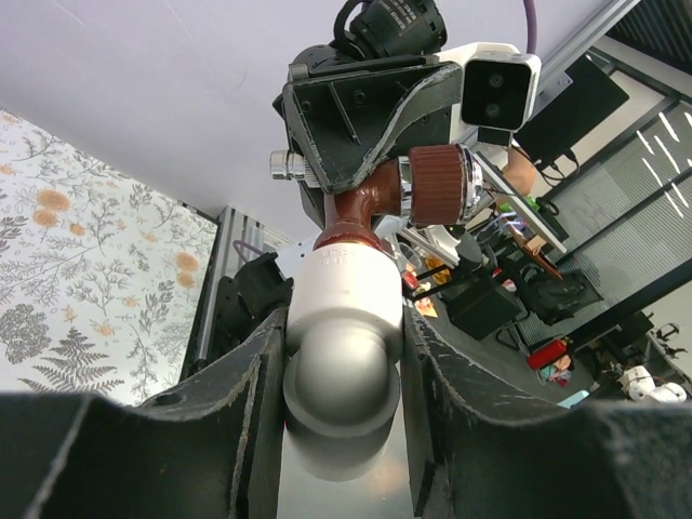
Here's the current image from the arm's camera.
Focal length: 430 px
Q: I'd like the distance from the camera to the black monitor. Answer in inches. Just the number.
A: 33.6
